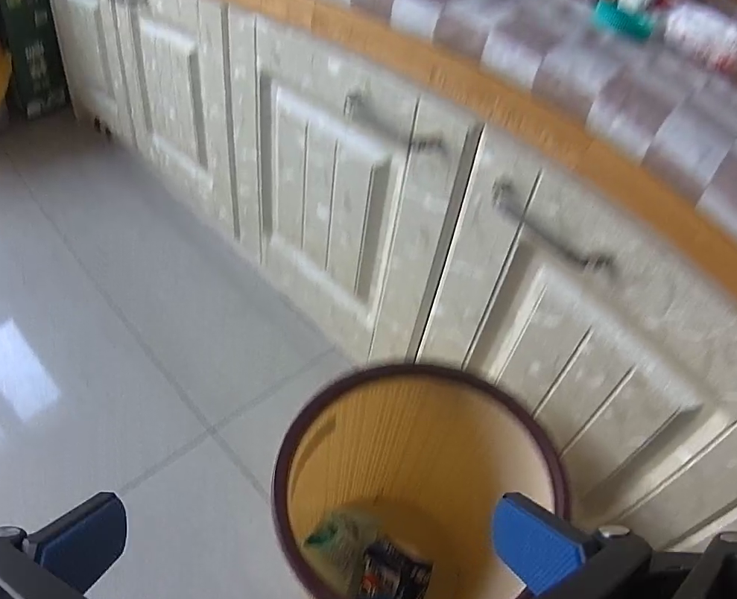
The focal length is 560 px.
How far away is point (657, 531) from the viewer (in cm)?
45.0

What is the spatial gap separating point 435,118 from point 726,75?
0.867 feet

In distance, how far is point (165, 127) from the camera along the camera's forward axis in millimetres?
843

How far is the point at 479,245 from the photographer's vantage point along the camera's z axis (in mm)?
479

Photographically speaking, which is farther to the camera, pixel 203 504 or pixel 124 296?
pixel 124 296

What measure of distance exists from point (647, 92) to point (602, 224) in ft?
0.36

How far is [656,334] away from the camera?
14.82 inches

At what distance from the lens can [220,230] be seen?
2.893 feet

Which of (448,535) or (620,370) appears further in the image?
(448,535)

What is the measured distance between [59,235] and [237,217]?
0.39 meters

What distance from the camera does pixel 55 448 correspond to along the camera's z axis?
0.65 m

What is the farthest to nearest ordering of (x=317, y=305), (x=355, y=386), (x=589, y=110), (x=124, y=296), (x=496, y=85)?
(x=124, y=296) > (x=317, y=305) > (x=355, y=386) > (x=496, y=85) > (x=589, y=110)

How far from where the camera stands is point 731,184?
25.7 cm

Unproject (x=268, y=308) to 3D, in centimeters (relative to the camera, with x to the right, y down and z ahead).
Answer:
(-15.5, 1.4, 85.5)

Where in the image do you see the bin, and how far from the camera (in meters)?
(419, 496), 0.614 meters

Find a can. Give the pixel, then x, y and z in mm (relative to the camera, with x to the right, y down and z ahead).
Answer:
(393, 582), at (34, 314, 566)

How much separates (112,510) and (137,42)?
33.55 inches

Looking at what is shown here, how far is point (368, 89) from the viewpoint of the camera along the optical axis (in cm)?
48.0

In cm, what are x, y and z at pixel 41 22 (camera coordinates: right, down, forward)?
(-74.0, -68.8, 103.2)
